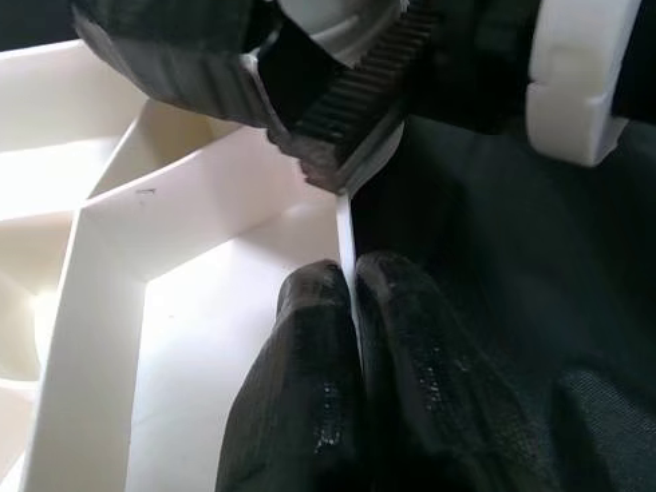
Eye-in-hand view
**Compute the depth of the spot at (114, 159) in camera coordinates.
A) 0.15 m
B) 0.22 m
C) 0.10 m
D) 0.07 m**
A

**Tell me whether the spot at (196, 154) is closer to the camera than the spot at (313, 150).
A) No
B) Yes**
A

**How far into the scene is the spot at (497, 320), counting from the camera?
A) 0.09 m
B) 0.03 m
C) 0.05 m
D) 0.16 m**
D

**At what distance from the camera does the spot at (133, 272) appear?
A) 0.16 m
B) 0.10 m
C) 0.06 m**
A

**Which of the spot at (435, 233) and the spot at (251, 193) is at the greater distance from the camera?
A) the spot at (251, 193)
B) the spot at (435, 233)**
B

